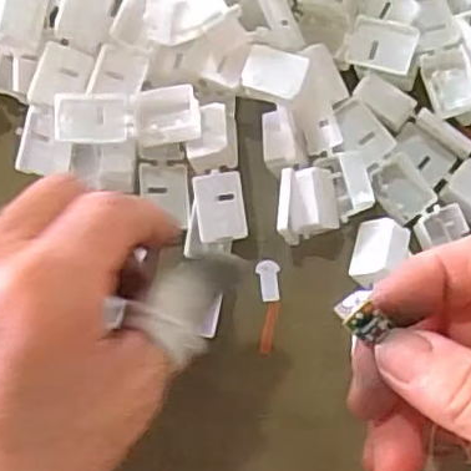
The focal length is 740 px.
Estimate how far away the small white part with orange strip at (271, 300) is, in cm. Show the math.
Edges: (267, 259), (267, 353)
Actual span ≈ 3.8 cm
Span in the image = 353 − 259 = 94 px
Distance from the camera = focal length × actual span / span in the image = 740 × 3.8 / 94 = 29.9 cm
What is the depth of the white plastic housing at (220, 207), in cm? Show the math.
Edges: (214, 171), (224, 241)
Actual span ≈ 2.9 cm
Span in the image = √((224 − 214)² + (241 − 171)²) = 71 px
Distance from the camera = focal length × actual span / span in the image = 740 × 2.9 / 71 = 30.2 cm
